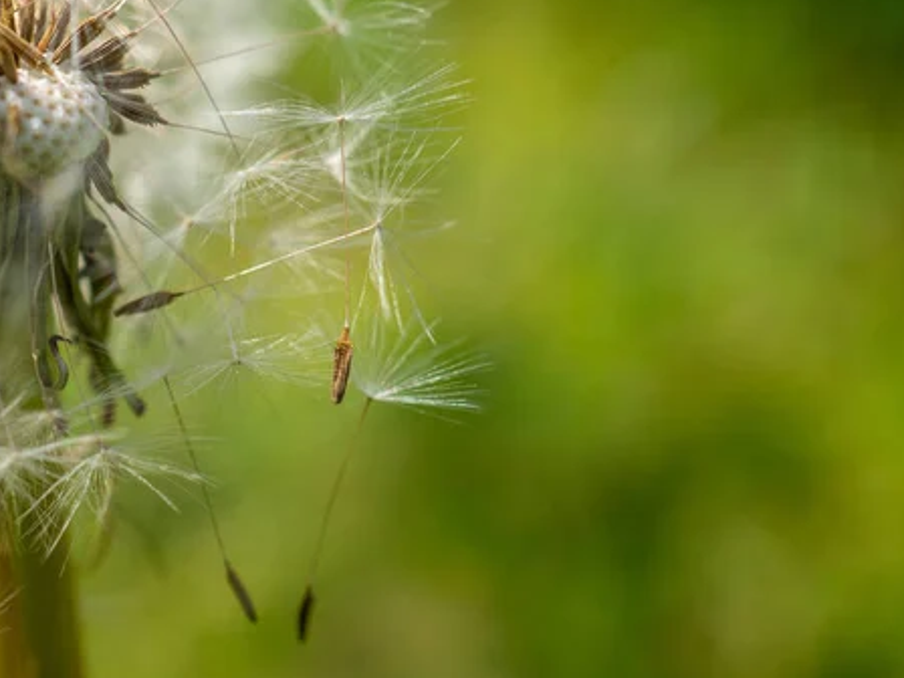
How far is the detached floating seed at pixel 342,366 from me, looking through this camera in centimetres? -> Its depth is about 11.2 cm.
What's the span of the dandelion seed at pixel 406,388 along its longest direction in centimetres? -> Maybe 1.7 cm.
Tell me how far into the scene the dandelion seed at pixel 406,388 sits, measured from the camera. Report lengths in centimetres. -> The camera is 11.9 cm from the dandelion seed at pixel 406,388.
